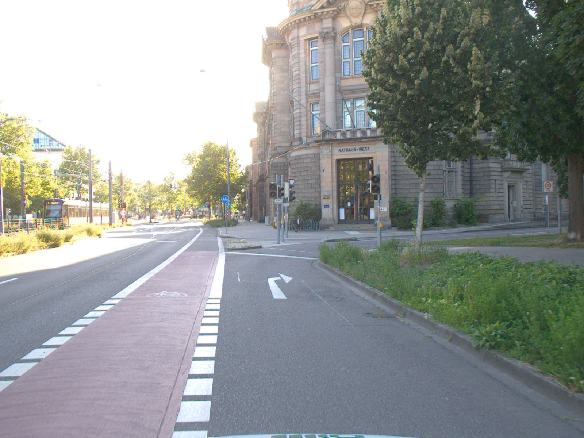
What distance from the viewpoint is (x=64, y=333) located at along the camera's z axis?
7857 millimetres

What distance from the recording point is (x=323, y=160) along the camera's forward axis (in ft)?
156

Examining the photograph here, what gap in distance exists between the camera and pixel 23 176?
215 ft

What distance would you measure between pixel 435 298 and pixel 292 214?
39024 millimetres

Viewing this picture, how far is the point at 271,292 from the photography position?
40.5ft

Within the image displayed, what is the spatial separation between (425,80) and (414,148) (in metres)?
1.77

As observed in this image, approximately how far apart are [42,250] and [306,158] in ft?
90.8

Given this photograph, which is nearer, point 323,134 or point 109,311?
point 109,311

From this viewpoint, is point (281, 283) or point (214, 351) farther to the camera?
point (281, 283)

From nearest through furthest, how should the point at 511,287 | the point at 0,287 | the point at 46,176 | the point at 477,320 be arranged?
the point at 477,320
the point at 511,287
the point at 0,287
the point at 46,176

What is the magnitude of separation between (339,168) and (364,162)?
30.1 ft

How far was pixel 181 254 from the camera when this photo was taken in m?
23.9

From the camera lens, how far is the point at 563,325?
5.31 meters

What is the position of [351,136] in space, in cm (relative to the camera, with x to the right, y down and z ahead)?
(475, -623, 4688)

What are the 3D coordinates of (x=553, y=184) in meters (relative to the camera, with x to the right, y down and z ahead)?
(14.55, -1.83, 32.92)

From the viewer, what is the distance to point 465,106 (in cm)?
1501

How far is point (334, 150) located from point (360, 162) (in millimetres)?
10037

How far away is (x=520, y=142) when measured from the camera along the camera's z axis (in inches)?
910

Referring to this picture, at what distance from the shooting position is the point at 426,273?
1283 centimetres

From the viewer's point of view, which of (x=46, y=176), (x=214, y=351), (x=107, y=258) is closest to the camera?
(x=214, y=351)

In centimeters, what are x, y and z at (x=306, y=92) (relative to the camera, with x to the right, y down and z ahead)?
(120, -1033, 5053)

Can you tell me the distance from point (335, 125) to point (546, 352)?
144ft

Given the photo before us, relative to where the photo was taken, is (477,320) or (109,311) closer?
(477,320)
